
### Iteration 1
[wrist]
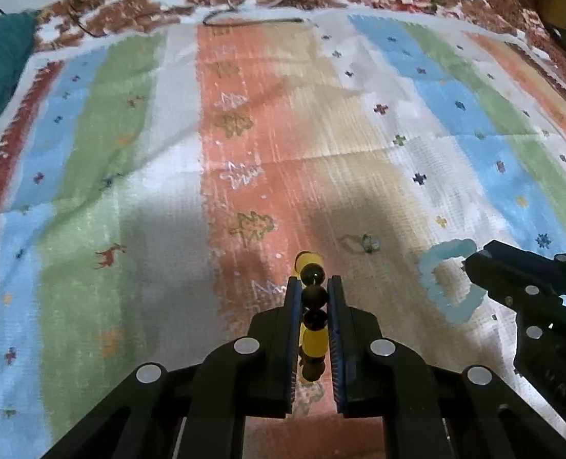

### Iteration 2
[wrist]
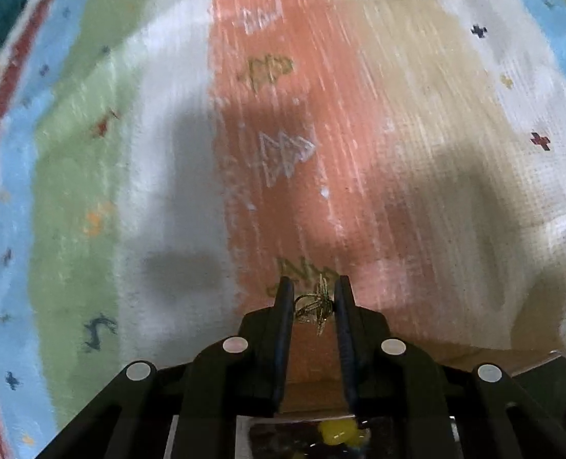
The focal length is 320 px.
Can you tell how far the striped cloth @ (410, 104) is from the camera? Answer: That's 187 millimeters.
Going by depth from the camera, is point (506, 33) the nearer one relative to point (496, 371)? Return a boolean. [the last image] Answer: false
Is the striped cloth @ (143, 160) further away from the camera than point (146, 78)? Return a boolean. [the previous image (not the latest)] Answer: false
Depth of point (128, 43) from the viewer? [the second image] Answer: Close to 220 millimeters.
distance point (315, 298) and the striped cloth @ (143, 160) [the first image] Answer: The distance is about 278 millimeters.
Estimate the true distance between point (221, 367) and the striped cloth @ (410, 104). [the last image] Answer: Roughly 192 millimeters.
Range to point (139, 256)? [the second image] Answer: That's 187 millimeters.
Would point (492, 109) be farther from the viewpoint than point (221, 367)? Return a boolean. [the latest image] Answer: true
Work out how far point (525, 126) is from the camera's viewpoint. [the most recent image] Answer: Estimated at 171 millimeters.
